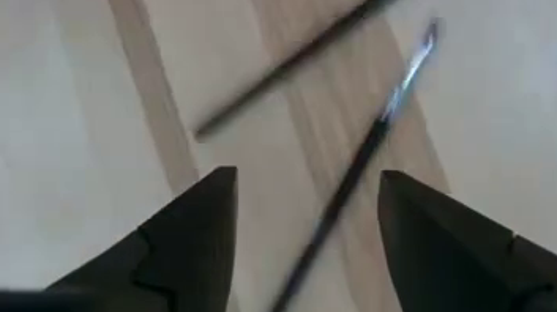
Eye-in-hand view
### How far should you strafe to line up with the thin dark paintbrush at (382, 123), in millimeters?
right: 32 millimeters

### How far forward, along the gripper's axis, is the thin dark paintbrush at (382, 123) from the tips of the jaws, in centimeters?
around 7.4 centimeters

